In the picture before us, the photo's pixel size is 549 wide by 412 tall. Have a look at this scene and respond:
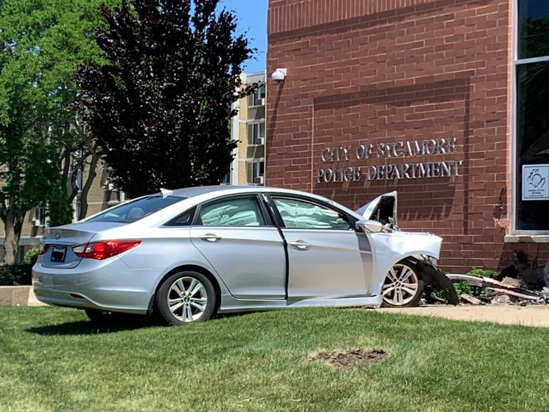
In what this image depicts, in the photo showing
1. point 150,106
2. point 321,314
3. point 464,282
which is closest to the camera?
point 321,314

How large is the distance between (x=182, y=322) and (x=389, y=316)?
2.01 m

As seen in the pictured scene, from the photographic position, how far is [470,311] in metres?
8.81

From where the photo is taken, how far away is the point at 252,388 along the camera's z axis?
518 cm

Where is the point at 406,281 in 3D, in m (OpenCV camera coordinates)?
(1.56, 0.89, 9.23)

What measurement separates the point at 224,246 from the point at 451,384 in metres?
3.46

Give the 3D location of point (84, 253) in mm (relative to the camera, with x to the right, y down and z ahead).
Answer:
(-1850, 463, 7609)

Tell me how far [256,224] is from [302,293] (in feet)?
2.94

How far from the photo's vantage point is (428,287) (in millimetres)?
9875

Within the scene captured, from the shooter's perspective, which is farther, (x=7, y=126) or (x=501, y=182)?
(x=7, y=126)

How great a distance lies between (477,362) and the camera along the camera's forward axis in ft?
18.2

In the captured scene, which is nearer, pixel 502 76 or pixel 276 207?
pixel 276 207

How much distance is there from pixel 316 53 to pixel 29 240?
53615 mm

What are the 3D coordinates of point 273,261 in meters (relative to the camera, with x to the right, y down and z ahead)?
(-0.01, 0.59, 8.27)

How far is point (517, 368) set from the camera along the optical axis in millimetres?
5410

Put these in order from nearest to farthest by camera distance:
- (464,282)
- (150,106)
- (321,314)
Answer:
1. (321,314)
2. (464,282)
3. (150,106)

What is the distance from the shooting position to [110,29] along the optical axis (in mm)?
15141

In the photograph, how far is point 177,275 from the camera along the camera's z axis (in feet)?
25.4

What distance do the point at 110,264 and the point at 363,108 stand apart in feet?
23.2

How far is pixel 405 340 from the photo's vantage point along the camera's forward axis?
624 centimetres

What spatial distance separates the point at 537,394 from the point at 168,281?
3.93 metres

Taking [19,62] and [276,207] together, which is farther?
[19,62]

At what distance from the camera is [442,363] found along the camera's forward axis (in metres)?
5.56
